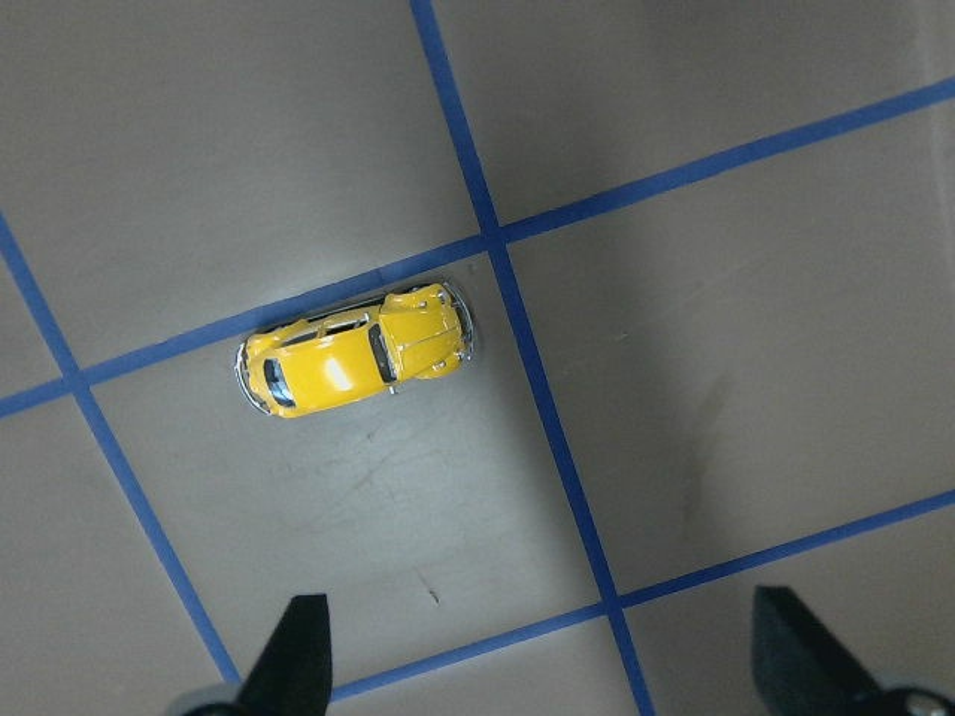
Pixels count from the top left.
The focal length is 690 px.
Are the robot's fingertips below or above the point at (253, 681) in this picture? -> above
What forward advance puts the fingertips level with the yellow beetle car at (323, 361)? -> 184 mm
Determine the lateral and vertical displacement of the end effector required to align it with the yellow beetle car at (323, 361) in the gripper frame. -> left 92 mm; up 36 mm
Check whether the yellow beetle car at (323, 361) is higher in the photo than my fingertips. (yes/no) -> yes
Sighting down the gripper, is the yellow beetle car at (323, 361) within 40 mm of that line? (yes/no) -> no
